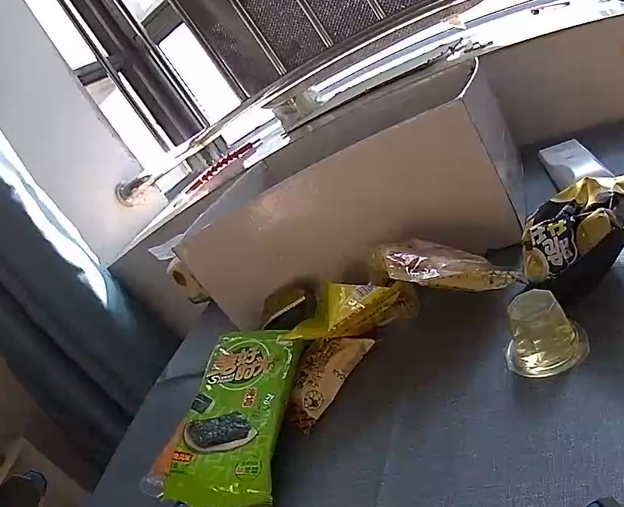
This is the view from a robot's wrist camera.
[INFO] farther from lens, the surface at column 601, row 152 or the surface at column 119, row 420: The surface at column 119, row 420.
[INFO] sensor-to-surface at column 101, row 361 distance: 77.6cm.
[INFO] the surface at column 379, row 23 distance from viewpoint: 87.3cm.
